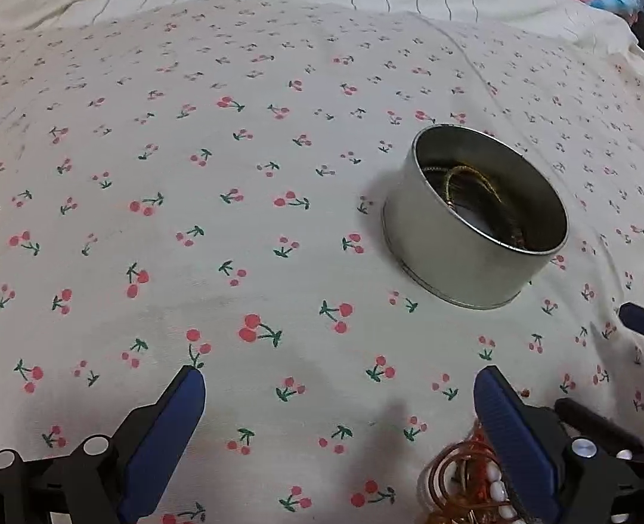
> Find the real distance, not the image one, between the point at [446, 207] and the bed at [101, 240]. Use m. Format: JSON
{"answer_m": 0.169}
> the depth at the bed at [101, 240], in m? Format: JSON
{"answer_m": 0.166}
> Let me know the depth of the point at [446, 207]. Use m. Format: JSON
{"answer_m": 0.152}
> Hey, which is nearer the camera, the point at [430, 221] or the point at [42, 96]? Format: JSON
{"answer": "point at [430, 221]"}
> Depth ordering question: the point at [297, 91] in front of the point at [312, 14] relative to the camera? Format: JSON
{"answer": true}
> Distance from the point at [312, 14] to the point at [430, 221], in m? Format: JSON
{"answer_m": 0.331}
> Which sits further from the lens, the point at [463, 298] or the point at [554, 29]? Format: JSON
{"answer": "point at [554, 29]"}
